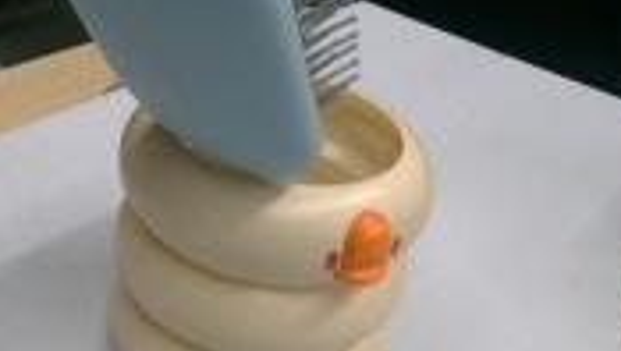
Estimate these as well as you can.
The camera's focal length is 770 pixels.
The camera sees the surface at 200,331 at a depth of 9.4 in.
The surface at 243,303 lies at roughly 9.1 in from the camera.
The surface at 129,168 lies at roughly 9.1 in from the camera.
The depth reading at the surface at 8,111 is 17.8 in.
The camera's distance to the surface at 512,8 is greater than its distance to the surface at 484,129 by 33.3 in.
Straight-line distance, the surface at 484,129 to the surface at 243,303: 12.4 in.
